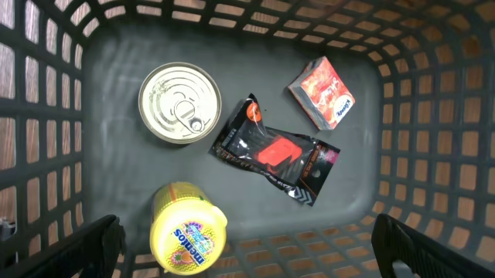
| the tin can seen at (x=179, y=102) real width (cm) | 7.4 |
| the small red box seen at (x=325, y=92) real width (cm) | 5.6 |
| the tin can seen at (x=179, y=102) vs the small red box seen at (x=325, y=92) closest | tin can |
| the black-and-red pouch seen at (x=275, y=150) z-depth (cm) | 28.4 |
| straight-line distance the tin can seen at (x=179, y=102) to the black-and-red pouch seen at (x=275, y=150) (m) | 0.117 |
